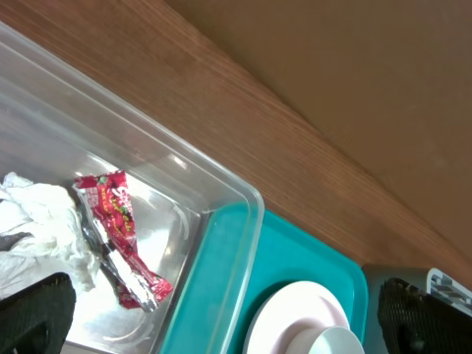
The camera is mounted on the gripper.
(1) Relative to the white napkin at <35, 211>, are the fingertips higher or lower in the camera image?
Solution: lower
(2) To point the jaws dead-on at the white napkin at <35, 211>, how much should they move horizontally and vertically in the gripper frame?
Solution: left 6.4 inches, down 2.8 inches
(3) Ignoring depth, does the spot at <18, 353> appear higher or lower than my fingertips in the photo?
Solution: lower
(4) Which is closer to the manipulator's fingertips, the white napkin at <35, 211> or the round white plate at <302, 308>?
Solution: the white napkin
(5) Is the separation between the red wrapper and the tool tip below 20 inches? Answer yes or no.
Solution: yes
